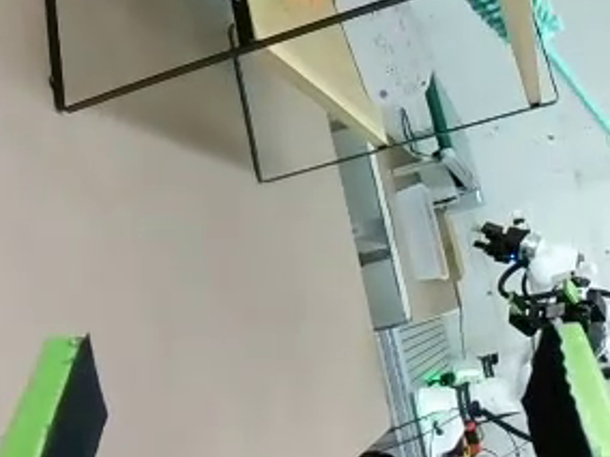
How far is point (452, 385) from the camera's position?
225.7cm

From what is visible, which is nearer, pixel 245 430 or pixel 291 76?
pixel 291 76

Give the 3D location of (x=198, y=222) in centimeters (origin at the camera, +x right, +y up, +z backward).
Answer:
(-10.0, 0.5, -73.4)

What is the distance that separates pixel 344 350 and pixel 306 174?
0.841 ft

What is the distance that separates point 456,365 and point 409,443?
2.368ft

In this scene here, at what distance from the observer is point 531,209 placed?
367.6 centimetres

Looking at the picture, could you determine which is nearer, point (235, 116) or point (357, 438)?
point (235, 116)

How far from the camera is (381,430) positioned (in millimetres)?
1189

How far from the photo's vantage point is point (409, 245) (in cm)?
220.3

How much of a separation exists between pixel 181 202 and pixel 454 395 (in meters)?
1.685

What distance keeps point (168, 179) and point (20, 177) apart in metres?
0.222

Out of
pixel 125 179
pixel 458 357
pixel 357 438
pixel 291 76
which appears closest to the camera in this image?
pixel 291 76

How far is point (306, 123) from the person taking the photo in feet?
3.830

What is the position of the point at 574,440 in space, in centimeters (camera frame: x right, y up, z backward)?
(4.4, -3.5, -11.8)

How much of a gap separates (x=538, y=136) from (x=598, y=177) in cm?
35.7

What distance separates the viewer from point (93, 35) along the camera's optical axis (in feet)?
2.008

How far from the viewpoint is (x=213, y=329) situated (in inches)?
27.95

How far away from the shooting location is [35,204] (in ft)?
1.617

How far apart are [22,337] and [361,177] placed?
1682 millimetres

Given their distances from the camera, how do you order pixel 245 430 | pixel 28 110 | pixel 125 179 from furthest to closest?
pixel 245 430
pixel 125 179
pixel 28 110

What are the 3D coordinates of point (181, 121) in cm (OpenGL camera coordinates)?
(-12.1, 10.4, -74.9)

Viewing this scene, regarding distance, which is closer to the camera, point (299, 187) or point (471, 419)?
point (299, 187)

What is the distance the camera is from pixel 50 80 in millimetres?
540
